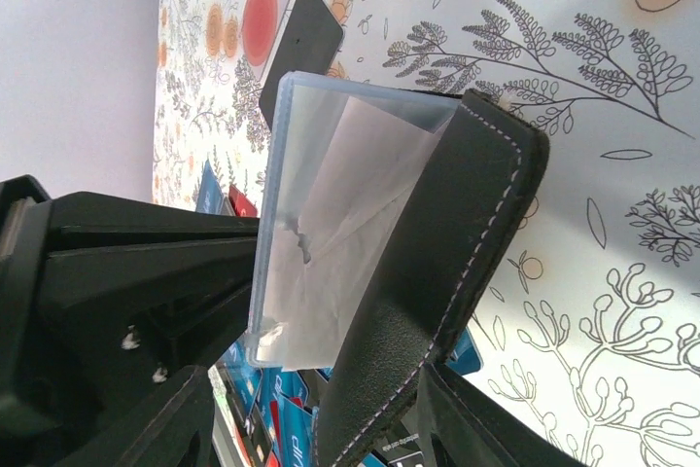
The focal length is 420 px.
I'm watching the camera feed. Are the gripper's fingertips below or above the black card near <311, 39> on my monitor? In the image, the gripper's fingertips are below the black card near <311, 39>.
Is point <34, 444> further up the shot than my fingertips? No.
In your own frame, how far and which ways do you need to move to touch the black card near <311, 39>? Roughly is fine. I can touch the black card near <311, 39> with my fingertips by moving 7 millimeters to the left, 72 millimeters up and 176 millimeters forward.
